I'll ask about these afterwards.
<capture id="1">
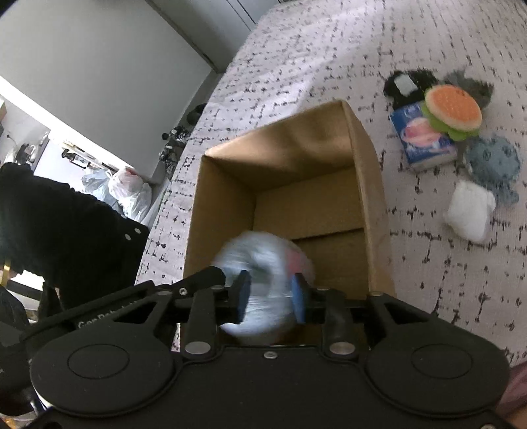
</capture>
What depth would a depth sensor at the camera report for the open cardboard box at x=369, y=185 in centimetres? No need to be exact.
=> 15 centimeters
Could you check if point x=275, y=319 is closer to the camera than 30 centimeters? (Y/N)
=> Y
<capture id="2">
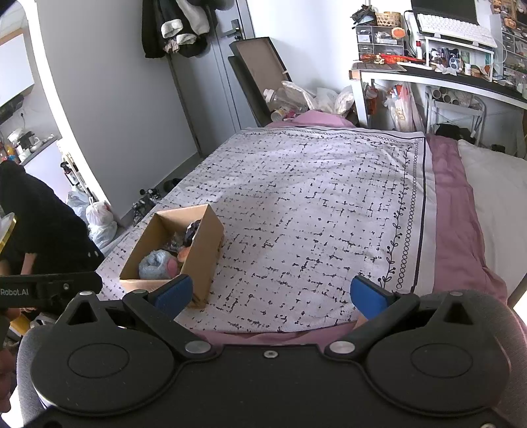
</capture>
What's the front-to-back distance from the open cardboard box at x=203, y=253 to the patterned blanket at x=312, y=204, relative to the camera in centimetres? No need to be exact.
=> 11 centimeters
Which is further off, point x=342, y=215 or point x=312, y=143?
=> point x=312, y=143
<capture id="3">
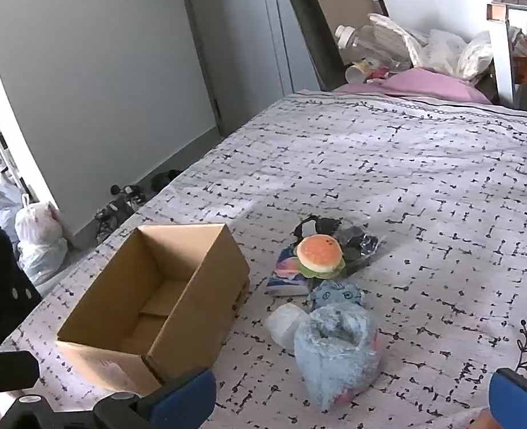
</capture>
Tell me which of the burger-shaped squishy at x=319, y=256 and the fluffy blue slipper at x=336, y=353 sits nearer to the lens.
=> the fluffy blue slipper
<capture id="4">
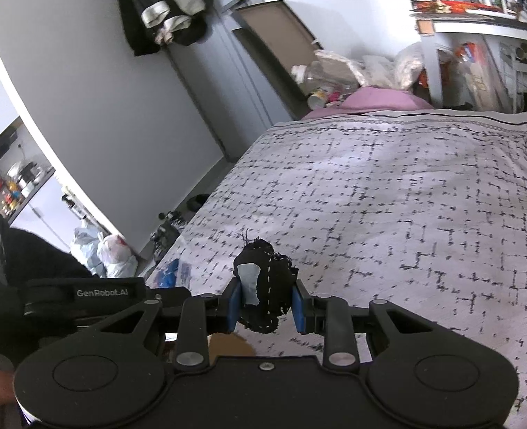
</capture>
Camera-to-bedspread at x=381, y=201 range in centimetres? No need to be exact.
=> 37 centimeters
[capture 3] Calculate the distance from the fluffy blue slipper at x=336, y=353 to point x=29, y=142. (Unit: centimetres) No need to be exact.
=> 146 centimeters
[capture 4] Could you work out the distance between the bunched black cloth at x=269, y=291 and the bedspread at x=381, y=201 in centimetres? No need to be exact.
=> 32 centimeters
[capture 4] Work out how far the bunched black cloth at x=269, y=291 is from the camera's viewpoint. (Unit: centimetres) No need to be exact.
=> 12 centimeters
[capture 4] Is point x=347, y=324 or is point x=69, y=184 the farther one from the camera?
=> point x=69, y=184
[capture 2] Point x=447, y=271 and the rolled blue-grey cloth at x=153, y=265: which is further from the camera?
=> the rolled blue-grey cloth at x=153, y=265
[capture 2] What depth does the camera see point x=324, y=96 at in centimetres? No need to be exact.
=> 103 centimeters
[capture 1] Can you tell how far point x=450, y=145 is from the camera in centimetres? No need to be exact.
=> 17 centimeters
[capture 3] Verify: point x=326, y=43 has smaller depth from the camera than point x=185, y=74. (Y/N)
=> Y
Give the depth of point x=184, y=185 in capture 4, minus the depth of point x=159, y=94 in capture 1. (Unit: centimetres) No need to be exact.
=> 38 centimeters
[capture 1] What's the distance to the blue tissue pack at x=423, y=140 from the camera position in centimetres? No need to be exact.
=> 19 centimeters
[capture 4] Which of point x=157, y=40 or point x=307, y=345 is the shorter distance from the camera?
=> point x=307, y=345
